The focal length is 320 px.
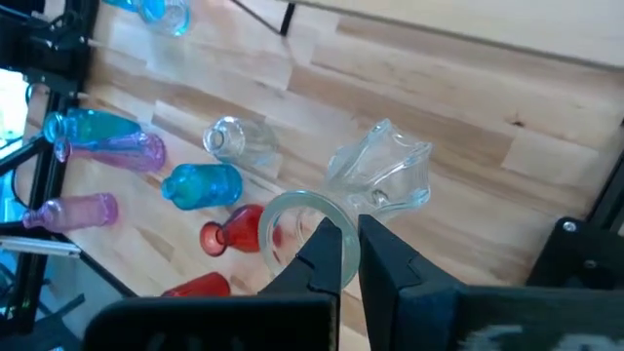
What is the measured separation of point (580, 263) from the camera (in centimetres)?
29.1

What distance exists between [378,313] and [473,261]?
330mm

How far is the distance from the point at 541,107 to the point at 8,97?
3.444ft

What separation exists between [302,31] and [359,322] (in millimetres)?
399

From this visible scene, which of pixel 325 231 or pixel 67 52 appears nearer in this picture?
pixel 325 231

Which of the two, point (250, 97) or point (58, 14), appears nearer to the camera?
point (250, 97)

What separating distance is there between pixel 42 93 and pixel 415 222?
0.847 meters

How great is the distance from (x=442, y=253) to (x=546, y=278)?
0.331 feet

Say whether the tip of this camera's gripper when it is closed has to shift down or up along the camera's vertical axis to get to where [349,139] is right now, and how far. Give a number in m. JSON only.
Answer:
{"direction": "up", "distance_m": 0.065}

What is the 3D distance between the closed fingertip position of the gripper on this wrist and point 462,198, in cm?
29.3

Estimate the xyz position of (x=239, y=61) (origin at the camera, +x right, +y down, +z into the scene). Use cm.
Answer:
(-12.1, -17.3, 48.1)

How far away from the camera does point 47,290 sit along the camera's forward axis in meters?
0.776

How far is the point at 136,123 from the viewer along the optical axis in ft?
1.882

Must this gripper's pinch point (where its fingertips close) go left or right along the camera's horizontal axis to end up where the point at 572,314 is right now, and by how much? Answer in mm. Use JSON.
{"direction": "right", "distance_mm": 18}

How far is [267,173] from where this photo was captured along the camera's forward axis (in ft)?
1.529

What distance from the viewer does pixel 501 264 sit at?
13.55 inches

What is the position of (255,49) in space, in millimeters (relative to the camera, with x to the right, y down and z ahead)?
(-93, -187, 468)

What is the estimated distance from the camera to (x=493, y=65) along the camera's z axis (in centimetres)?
34.1

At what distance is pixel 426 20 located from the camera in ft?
1.206

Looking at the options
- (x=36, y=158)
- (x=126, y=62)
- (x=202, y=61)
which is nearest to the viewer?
(x=202, y=61)

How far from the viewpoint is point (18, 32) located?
1.799 ft

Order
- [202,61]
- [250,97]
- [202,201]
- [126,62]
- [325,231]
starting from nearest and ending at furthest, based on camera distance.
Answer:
[325,231] → [202,201] → [250,97] → [202,61] → [126,62]

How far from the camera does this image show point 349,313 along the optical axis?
419mm

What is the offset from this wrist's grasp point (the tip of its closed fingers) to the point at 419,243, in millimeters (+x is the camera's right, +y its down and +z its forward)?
(111, 63, 271)

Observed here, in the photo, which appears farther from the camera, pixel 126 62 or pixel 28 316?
pixel 28 316

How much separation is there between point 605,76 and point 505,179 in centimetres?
13.1

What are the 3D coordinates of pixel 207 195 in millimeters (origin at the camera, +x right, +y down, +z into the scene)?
(-150, 27, 425)
